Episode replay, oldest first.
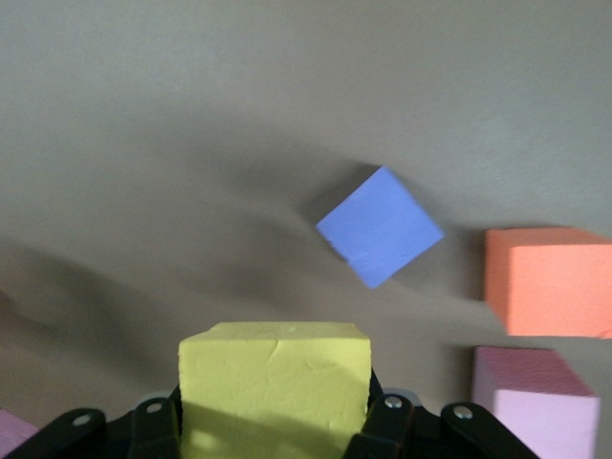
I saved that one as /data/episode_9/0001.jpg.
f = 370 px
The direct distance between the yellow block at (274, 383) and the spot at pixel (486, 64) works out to 10.4 inches.
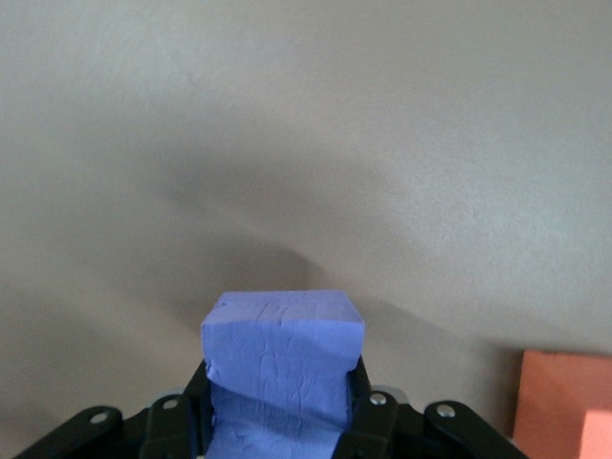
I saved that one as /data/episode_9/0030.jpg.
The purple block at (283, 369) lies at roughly 5.8 inches from the camera.
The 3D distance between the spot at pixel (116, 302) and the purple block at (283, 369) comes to 6.2 inches.
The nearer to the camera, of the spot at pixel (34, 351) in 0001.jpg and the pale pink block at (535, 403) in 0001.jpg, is the pale pink block at (535, 403) in 0001.jpg.
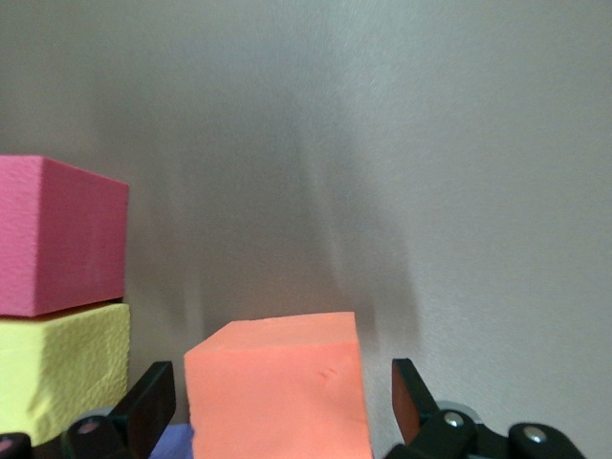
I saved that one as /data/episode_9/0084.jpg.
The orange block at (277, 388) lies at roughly 4.6 inches from the camera.
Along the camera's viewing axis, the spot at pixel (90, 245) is 6.6 inches out.
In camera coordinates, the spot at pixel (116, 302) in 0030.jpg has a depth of 9.8 inches.
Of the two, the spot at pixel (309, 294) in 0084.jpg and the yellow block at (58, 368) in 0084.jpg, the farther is the spot at pixel (309, 294) in 0084.jpg.
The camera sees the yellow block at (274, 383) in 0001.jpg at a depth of 4.3 inches.
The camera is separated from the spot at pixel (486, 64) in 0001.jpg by 10.3 inches.
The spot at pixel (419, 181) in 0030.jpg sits 8.4 inches from the camera.
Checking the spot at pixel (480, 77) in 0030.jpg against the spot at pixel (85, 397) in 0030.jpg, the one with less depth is the spot at pixel (480, 77) in 0030.jpg.
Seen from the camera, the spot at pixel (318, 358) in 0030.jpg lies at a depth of 5.8 inches.
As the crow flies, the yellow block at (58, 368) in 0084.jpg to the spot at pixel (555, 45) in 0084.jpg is 10.6 inches.
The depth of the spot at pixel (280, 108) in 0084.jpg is 7.6 inches.
